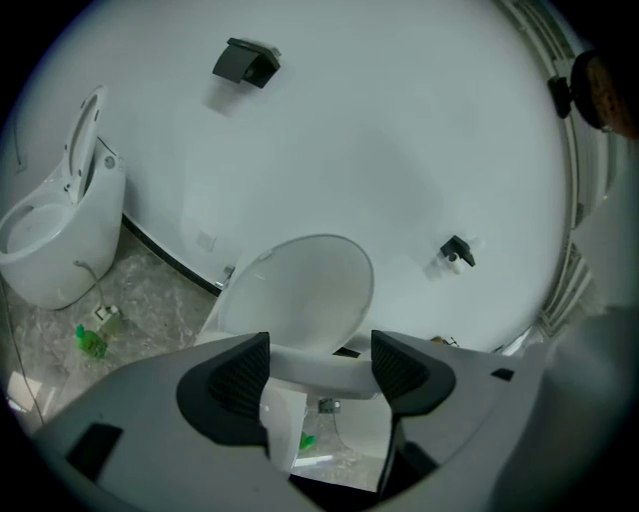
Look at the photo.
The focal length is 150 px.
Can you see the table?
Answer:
no
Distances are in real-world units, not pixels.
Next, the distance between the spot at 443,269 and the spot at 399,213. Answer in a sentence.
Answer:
A straight line from the spot at 443,269 to the spot at 399,213 would be 435 mm long.
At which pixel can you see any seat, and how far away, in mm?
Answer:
320,376, 84 mm
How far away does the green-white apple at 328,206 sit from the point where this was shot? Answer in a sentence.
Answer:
The camera can't see the green-white apple from here.
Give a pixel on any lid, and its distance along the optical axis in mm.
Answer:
299,291, 337 mm
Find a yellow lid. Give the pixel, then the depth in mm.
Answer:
I don't see the yellow lid anywhere in the frame.
